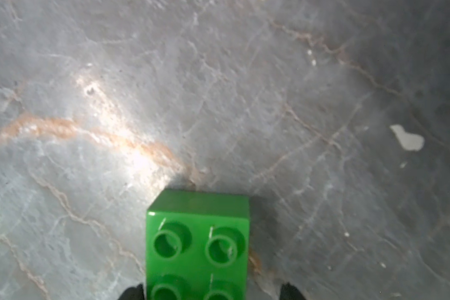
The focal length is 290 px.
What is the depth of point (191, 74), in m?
0.098
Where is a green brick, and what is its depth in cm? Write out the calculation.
Location: (195, 224)
Edge pixels: (147, 291), (245, 292)
Apparent size = √((245 - 147)² + (292 - 291)²) = 98 px
Real size ≈ 3.0 cm
Distance from the camera = focal length × real size / apparent size = 290 × 3.0 / 98 = 8.9 cm
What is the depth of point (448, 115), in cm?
9.1
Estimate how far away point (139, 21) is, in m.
0.098
